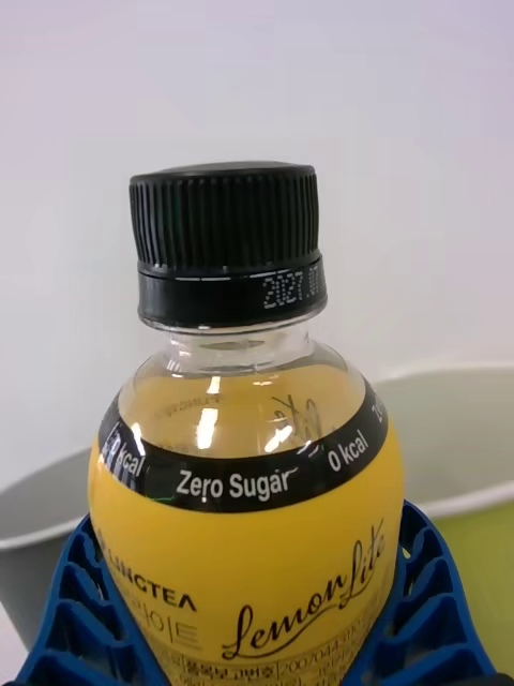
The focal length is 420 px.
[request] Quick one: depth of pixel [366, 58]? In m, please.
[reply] Looks like 0.362 m.
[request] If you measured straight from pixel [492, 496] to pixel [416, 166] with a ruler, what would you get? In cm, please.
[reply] Somewhere around 30.9 cm.
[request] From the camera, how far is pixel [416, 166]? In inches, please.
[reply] The depth is 14.7 in.
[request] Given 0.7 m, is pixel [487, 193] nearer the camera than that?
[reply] yes
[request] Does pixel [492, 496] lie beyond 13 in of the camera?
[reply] no
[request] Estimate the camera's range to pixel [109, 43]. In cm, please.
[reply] 38.5 cm, roughly.
